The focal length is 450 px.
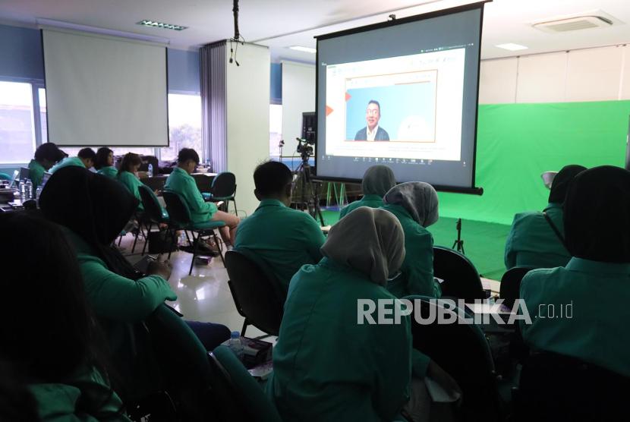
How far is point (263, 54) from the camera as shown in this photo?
27.4ft

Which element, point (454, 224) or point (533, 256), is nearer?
point (533, 256)

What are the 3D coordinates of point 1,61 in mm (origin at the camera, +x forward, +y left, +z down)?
(6621, 4603, -2187)

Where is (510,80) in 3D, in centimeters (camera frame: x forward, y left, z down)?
(973, -421, -282)

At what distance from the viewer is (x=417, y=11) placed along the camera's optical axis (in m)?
6.13

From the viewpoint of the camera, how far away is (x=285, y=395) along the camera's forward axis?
123 centimetres

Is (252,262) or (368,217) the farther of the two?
(252,262)

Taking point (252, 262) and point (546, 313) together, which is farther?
point (252, 262)

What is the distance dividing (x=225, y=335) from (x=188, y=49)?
7.54 m

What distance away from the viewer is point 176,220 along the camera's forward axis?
4812 mm

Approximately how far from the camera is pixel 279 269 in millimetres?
2336

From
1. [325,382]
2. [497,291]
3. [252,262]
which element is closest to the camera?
[325,382]

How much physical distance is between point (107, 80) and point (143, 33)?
1.01 meters

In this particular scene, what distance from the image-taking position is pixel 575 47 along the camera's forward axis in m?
8.54

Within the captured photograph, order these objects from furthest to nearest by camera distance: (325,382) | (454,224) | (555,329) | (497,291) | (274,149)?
(274,149)
(454,224)
(497,291)
(555,329)
(325,382)

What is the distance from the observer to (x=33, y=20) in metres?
6.60

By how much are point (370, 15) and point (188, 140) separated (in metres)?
4.33

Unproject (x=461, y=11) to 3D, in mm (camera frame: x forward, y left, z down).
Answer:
(3350, -1090, -1478)

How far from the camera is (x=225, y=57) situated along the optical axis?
8.02m

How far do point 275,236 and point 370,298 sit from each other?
1.18m

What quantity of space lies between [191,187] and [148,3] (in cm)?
268

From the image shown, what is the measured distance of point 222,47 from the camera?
8078 mm

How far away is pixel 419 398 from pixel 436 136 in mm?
2565
